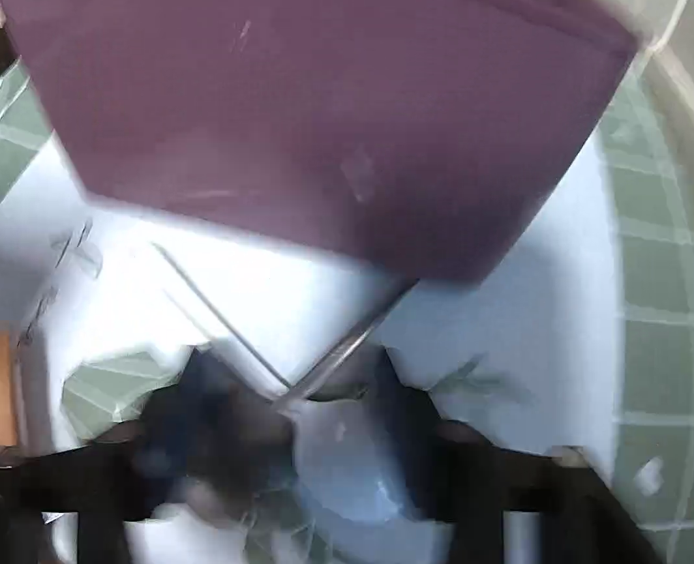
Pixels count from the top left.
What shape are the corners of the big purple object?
They are angular and pointed rather than rounded.

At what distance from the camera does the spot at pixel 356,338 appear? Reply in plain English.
From the lens, the spot at pixel 356,338 is about 13.7 cm away.

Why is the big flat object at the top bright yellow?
It isn't yellow; the big flat object at the top is dull purple.

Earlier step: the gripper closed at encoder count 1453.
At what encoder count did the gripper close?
Encoder count 1453

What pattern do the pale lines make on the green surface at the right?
Grid

